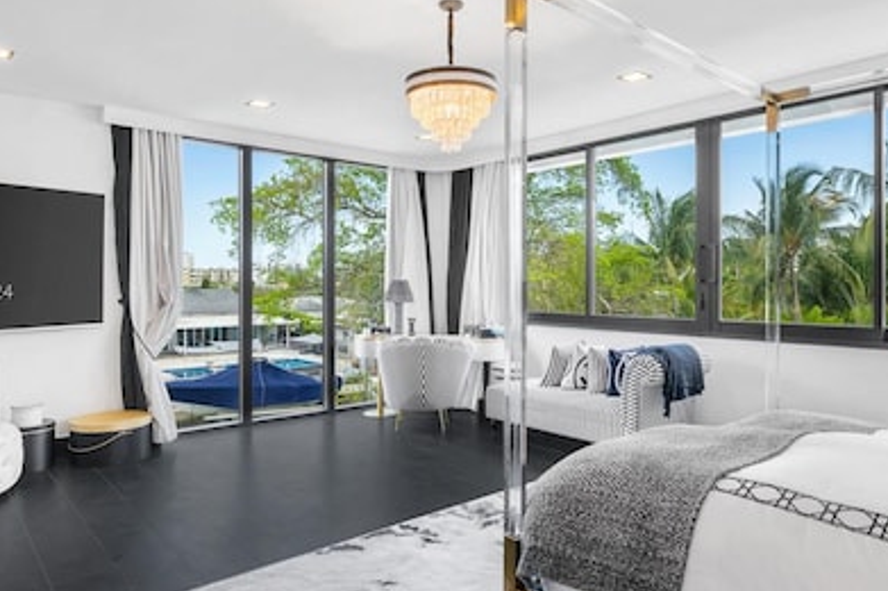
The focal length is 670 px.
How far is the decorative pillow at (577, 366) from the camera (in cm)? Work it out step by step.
Edge pixels: (578, 343), (574, 389)
Physical size ≈ 34.6 cm
Size in the image = sqrt((578 - 574)^2 + (389 - 343)^2) = 46 px
Depth = focal length * physical size / size in the image = 670 * 34.6 / 46 = 504.0 cm
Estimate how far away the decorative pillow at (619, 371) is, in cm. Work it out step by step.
Edge pixels: (619, 349), (618, 395)
Physical size ≈ 32.5 cm
Size in the image = sqrt((619 - 618)^2 + (395 - 349)^2) = 46 px
Depth = focal length * physical size / size in the image = 670 * 32.5 / 46 = 473.4 cm
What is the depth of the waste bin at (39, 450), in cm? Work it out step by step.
Edge pixels: (44, 419), (43, 472)
Physical size ≈ 32.8 cm
Size in the image = sqrt((44 - 43)^2 + (472 - 419)^2) = 53 px
Depth = focal length * physical size / size in the image = 670 * 32.8 / 53 = 414.6 cm
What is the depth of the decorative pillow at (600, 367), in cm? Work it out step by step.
Edge pixels: (599, 345), (599, 394)
Physical size ≈ 34.6 cm
Size in the image = 394 - 345 = 49 px
Depth = focal length * physical size / size in the image = 670 * 34.6 / 49 = 473.1 cm
